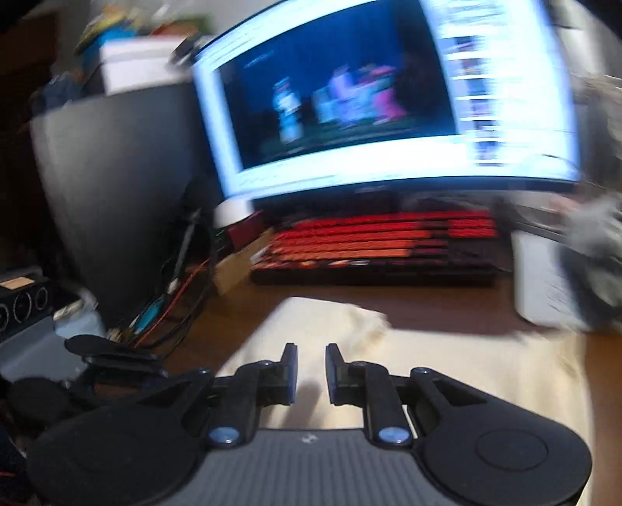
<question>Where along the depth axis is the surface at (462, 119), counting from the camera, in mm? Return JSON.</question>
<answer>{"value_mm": 287}</answer>
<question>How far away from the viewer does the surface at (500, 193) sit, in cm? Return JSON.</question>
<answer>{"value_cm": 40.1}</answer>
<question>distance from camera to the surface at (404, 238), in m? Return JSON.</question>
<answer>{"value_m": 0.360}</answer>
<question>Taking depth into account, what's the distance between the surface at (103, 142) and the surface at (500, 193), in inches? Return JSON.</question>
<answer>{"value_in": 26.9}</answer>
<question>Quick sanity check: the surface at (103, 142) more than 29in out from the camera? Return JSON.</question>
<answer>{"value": false}</answer>
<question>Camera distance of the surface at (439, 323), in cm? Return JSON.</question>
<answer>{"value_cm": 26.0}</answer>
